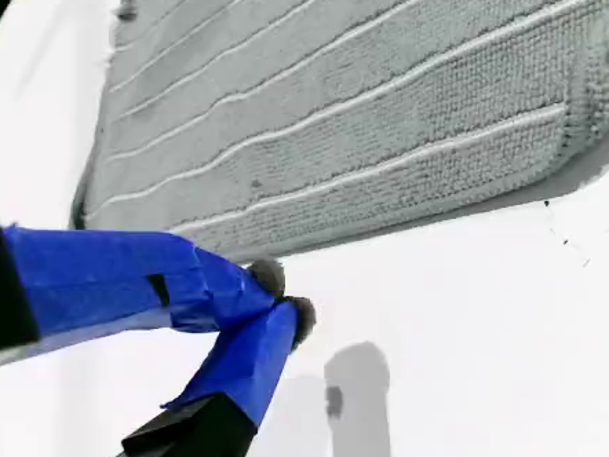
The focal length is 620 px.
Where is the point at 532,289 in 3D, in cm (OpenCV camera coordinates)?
(4.6, 1.2, 12.4)

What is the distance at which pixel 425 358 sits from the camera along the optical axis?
138 mm

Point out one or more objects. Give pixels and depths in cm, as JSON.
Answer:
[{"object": "towel", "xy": [404, 69], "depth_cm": 16.1}]

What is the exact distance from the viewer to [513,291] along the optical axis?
12.7 cm

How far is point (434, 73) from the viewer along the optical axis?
152 mm

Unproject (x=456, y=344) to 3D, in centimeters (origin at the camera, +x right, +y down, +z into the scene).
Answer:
(3.3, 2.5, 13.3)

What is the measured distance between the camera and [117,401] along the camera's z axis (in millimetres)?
234

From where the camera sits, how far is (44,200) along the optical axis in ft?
1.220

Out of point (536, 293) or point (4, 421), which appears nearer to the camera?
point (536, 293)

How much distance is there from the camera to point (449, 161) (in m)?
0.140

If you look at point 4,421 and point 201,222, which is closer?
point 201,222

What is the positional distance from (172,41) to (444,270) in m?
0.194

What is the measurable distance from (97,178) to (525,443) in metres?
0.249

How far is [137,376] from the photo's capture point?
0.229 meters

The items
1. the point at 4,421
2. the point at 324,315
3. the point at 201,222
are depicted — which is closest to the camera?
the point at 324,315

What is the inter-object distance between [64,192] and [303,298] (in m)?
0.223

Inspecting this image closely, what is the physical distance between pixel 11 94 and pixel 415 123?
0.434 metres

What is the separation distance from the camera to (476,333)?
0.428 feet
